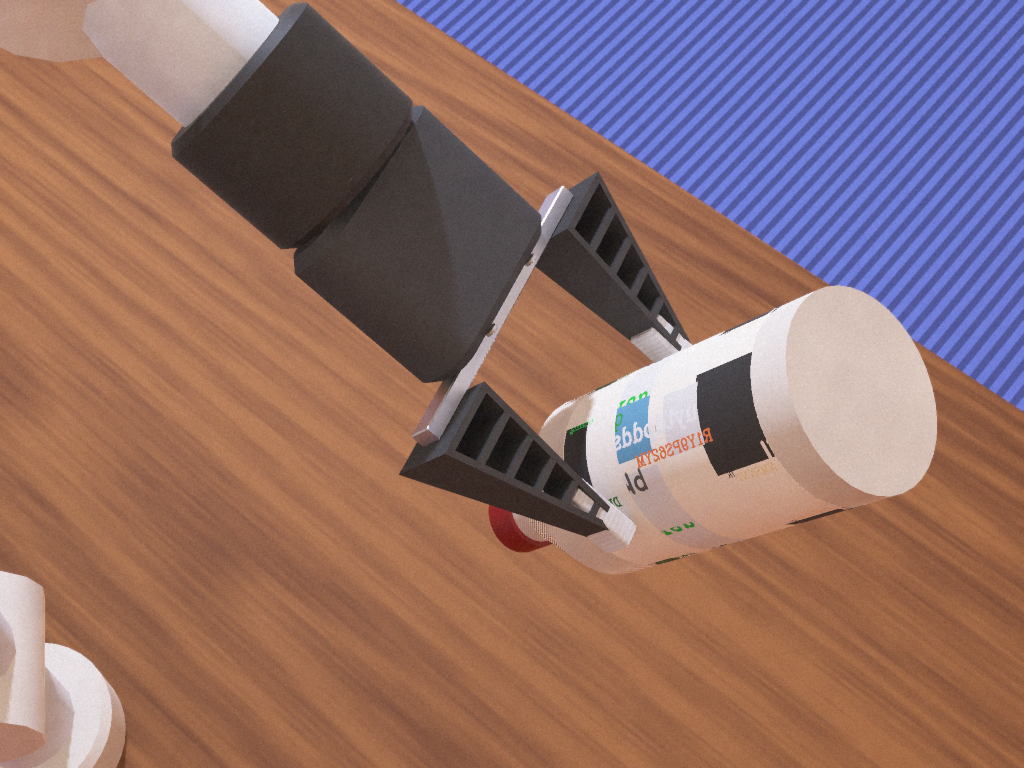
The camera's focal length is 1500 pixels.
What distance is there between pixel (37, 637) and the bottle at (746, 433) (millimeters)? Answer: 327
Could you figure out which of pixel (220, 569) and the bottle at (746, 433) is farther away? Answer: pixel (220, 569)
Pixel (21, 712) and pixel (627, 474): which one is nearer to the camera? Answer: pixel (627, 474)
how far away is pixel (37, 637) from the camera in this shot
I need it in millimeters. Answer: 625
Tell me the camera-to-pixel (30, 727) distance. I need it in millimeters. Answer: 601
